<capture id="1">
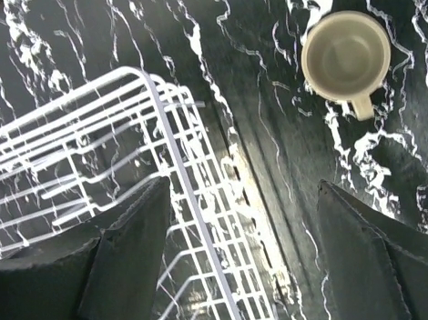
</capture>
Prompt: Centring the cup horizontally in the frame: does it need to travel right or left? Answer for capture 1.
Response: left

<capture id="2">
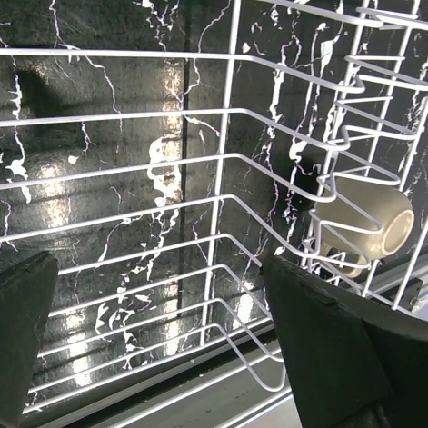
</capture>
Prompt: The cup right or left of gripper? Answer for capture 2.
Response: right

